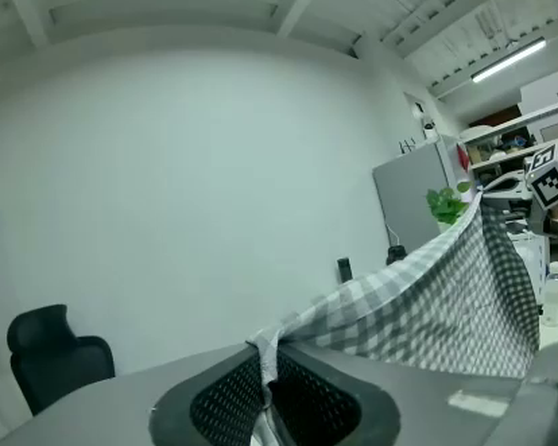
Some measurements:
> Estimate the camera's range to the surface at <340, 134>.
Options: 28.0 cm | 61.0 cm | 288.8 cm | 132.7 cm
132.7 cm
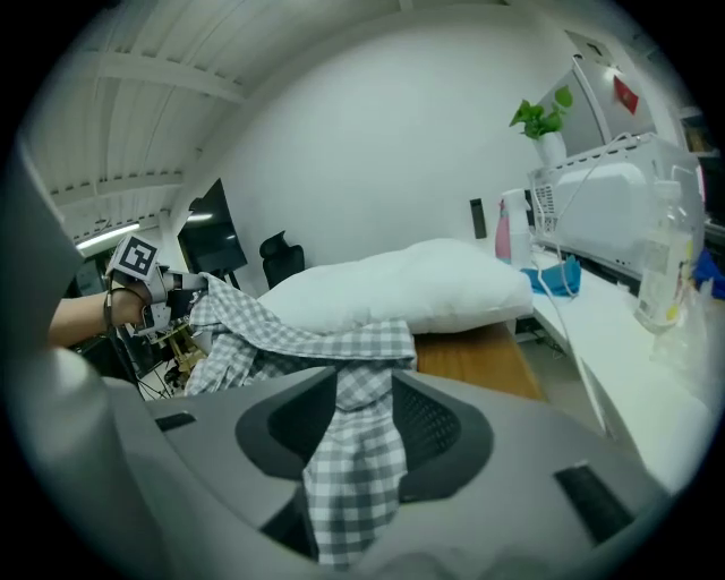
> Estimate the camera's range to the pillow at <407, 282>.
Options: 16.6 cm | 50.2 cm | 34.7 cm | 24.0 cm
24.0 cm
